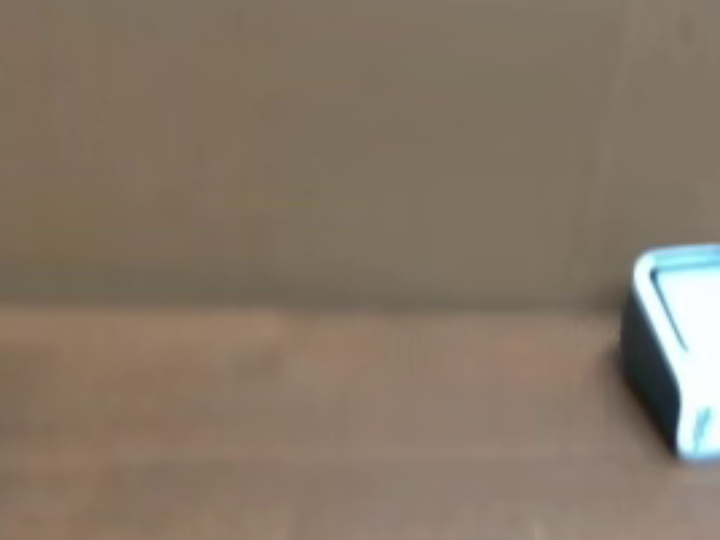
Judging by eye, the point at (x=519, y=122) is 25.0 inches from the camera.
Going straight from the point at (x=519, y=122) to the point at (x=447, y=538) covers 11.8 inches.
The distance of the point at (x=334, y=291) from the point at (x=63, y=25) is about 11.3 inches.
The point at (x=17, y=135) is at a depth of 26.4 inches.
Looking through the camera, the point at (x=334, y=291) is about 28.6 inches away.
In camera coordinates, the point at (x=447, y=538) has a depth of 20.4 inches.
The camera sees the point at (x=339, y=398) at a depth of 24.5 inches.
The image puts the point at (x=63, y=25) at a depth of 24.4 inches.
